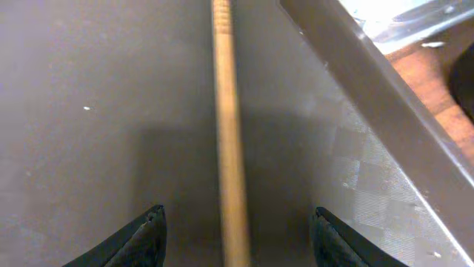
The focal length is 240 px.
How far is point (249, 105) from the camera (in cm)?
11.1
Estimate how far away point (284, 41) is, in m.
0.116
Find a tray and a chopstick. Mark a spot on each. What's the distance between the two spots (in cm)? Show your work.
Tray: at (88, 88), depth ≈ 11.8 cm
Chopstick: at (225, 111), depth ≈ 11.0 cm
Gap in the image plane ≈ 7.0 cm
Depth gap = 11.8 - 11.0 = 0.8 cm
Straight-line distance = √(gap in the image plane² + depth gap²) = √(7.0² + 0.8²) = 7.0 cm
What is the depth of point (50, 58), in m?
0.123
